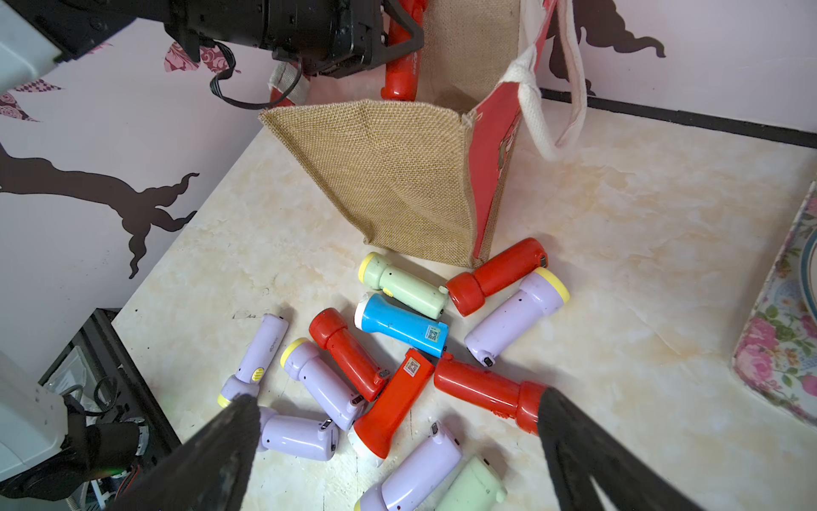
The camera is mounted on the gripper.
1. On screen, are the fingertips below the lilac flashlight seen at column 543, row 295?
yes
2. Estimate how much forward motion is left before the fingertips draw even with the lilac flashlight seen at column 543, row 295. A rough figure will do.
approx. 8 inches
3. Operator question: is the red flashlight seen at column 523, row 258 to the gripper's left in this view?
no
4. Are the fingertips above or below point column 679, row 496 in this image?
above
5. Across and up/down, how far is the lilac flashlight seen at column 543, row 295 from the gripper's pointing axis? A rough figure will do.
6 inches right, 4 inches down
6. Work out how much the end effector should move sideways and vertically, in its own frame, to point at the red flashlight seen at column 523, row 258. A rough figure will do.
6 inches right, 3 inches down
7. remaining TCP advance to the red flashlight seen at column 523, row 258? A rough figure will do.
approx. 9 inches
